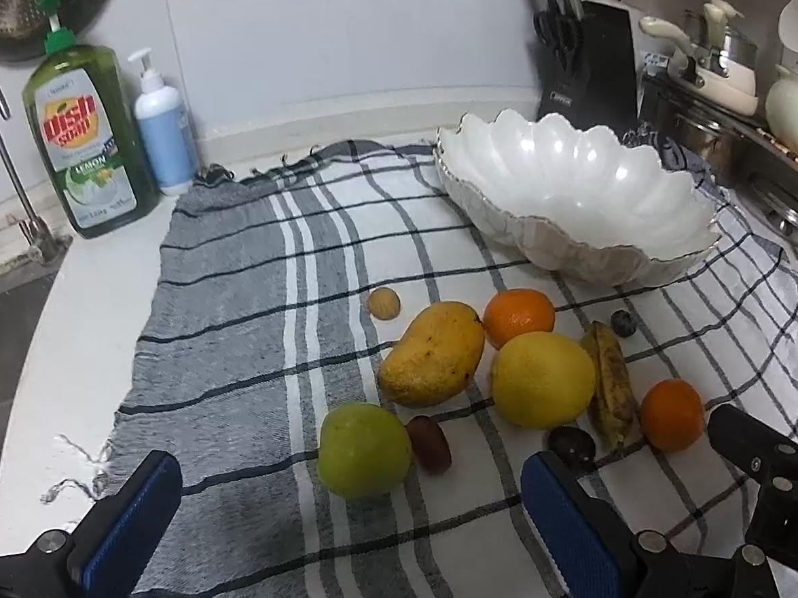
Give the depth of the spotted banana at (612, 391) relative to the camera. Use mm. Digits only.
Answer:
209
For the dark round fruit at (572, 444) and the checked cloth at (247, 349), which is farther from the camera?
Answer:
checked cloth
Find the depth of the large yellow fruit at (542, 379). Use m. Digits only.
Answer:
0.196
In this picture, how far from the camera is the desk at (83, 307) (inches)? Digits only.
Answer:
13.3
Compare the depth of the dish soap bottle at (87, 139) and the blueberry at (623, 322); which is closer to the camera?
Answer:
blueberry
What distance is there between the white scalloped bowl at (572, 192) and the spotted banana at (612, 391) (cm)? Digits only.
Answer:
28.6
